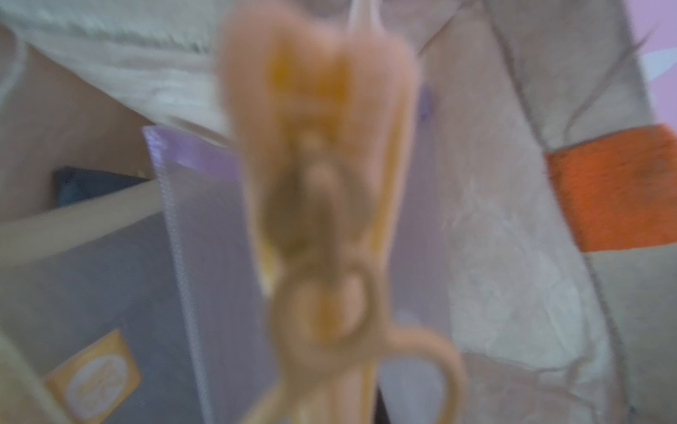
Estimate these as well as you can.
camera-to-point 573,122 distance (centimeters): 8.9
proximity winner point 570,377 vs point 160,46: point 160,46
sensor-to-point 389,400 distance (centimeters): 13.2
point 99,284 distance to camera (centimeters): 8.7
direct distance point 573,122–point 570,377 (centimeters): 10.4
